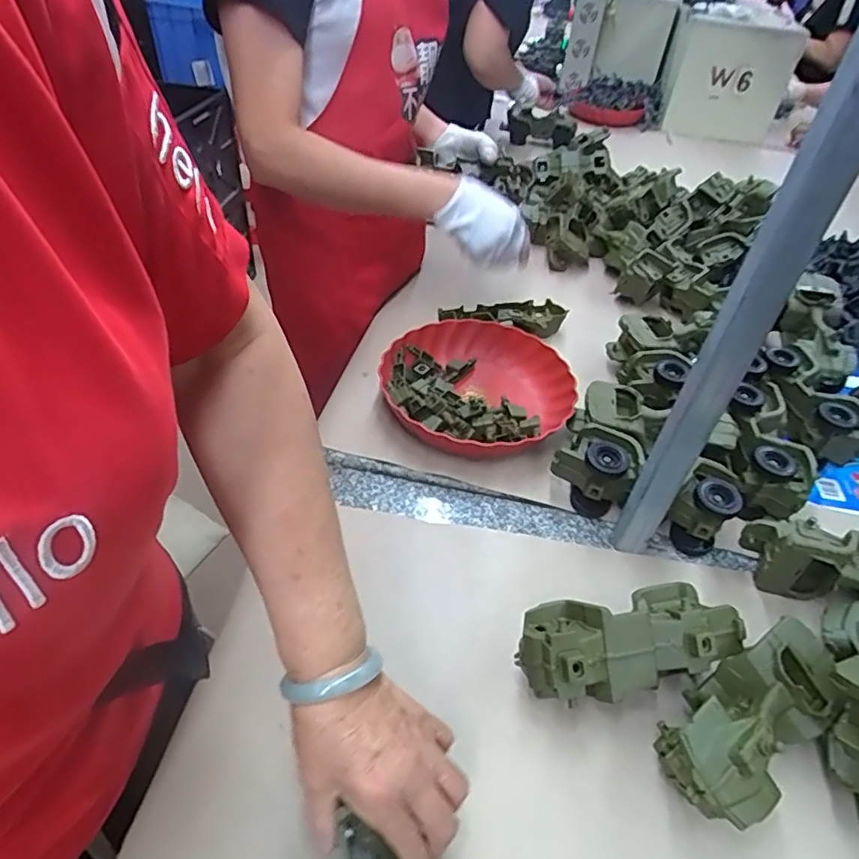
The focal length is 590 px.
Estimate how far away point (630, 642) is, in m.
0.47
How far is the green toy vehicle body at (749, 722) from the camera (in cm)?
46.4
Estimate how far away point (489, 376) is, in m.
0.73
